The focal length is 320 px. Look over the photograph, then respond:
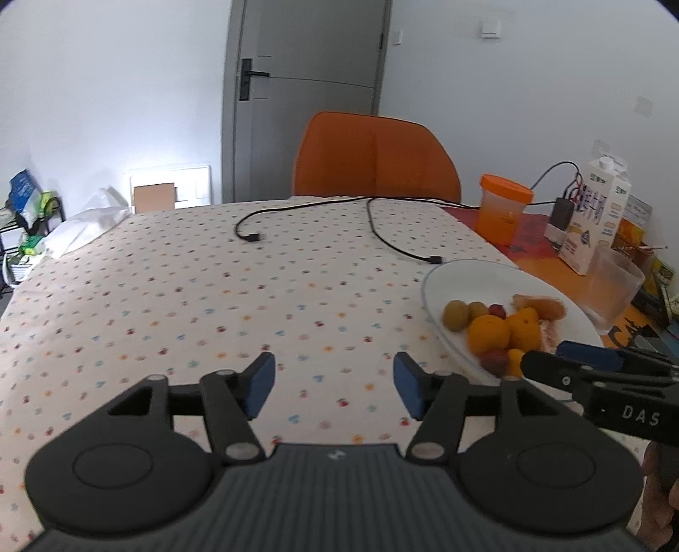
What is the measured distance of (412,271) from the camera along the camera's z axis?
384 millimetres

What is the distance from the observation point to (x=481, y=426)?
0.199m

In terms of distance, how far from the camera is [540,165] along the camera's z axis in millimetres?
802

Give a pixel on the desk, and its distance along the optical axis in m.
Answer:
(170,297), 0.289 m

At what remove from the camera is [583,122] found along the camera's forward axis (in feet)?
1.989

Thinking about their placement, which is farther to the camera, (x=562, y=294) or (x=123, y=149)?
(x=123, y=149)

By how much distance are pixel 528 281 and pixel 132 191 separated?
1766 millimetres

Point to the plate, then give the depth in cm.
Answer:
[441, 272], 31.5 cm

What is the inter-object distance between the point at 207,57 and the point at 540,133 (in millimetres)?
1523

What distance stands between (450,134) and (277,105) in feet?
2.969

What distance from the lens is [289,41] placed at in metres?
1.280

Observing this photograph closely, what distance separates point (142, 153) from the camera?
52.73 inches

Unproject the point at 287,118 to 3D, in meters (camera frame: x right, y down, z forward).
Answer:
(-0.264, -0.889, 1.524)

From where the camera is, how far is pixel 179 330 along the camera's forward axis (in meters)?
0.254

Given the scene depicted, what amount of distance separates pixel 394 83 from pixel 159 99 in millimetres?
1254

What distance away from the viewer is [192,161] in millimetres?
1477

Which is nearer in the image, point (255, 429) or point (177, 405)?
point (177, 405)

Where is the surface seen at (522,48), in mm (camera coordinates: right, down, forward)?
(631, -799, 703)
